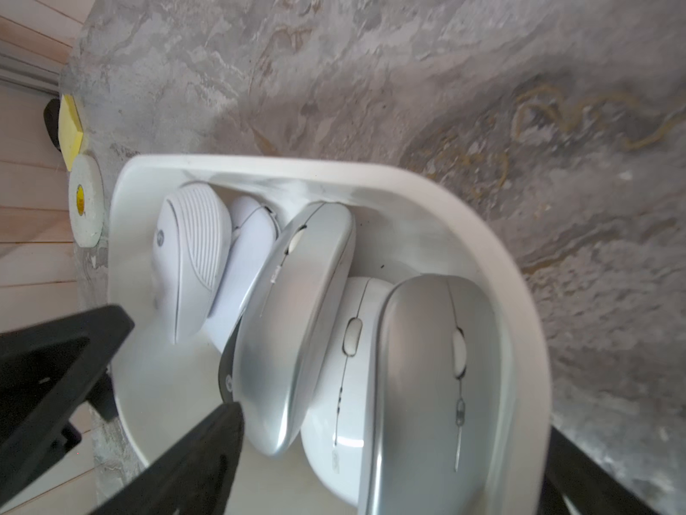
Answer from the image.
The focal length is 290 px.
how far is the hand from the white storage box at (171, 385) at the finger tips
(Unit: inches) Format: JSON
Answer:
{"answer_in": 6.4}
